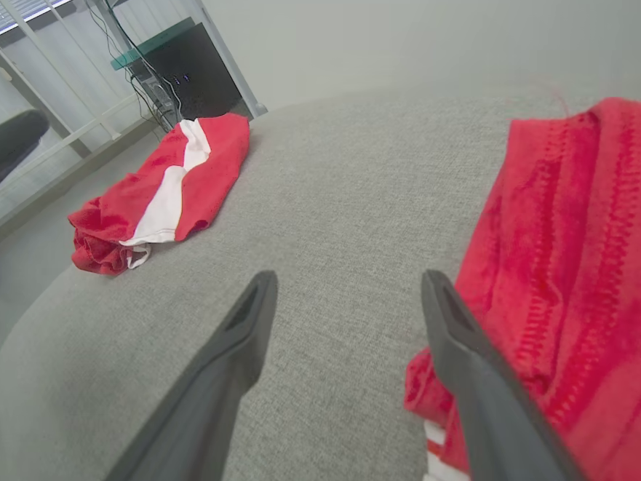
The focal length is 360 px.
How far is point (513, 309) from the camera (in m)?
0.094
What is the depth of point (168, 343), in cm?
21.2
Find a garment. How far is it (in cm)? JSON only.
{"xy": [631, 283], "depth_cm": 7.9}
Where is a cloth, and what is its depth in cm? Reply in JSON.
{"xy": [159, 205], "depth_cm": 33.3}
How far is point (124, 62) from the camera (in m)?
1.861
